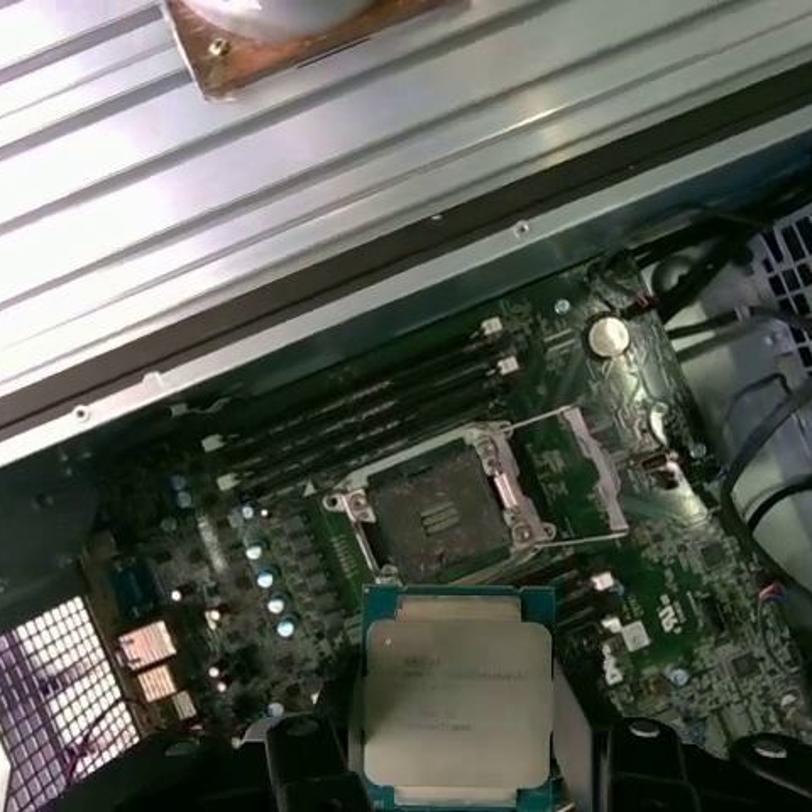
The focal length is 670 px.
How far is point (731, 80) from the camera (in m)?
0.365
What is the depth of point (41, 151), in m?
0.366
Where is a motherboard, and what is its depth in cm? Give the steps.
Pixel: (516, 444)
Opposite edges: (127, 670), (710, 500)
Size in pixels = sqrt((710 - 127)^2 + (670 - 500)^2) = 607 px
Physical size ≈ 29.7 cm
Depth = focal length * physical size / size in pixels = 670 * 29.7 / 607 = 32.8 cm
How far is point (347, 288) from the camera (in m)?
0.193
